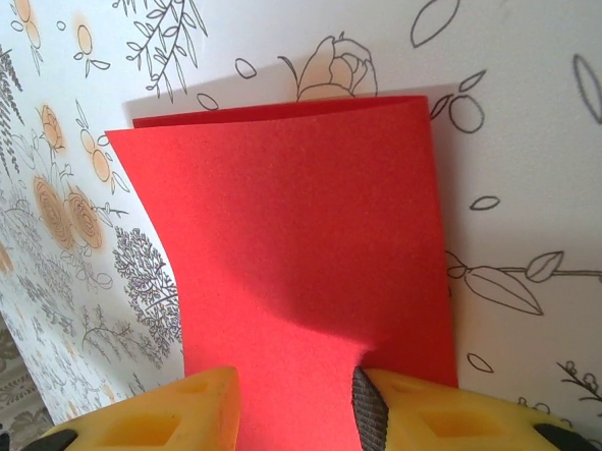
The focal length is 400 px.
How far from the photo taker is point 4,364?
1.846 ft

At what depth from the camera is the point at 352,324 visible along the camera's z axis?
3.36 inches

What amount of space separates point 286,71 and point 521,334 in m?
0.061

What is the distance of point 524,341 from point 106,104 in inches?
5.03

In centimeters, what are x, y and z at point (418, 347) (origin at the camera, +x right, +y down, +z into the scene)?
(2.3, 2.4, 7.7)

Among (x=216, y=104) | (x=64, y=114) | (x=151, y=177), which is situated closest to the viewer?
(x=216, y=104)

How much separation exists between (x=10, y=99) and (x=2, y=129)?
3.3cm

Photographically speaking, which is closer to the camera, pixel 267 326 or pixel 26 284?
pixel 267 326

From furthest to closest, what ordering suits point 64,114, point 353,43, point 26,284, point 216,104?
1. point 26,284
2. point 64,114
3. point 216,104
4. point 353,43

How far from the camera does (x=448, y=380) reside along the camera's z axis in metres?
0.075

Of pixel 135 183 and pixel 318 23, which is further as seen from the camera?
pixel 135 183

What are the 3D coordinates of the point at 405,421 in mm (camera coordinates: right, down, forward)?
(17, 32, 64)

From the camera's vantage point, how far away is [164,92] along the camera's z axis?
0.336 ft

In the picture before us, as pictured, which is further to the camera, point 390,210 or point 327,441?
point 327,441

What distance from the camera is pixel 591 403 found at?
0.060m

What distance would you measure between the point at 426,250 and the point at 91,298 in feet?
0.645

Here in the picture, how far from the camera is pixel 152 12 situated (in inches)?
3.72

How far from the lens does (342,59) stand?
2.63 inches

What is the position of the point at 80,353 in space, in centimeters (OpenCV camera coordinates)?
(-15.3, 8.9, 27.2)

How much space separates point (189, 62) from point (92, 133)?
0.217ft

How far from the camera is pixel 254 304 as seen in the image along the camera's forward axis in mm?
104

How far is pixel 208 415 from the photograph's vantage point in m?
0.067

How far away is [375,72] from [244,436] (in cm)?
12.1
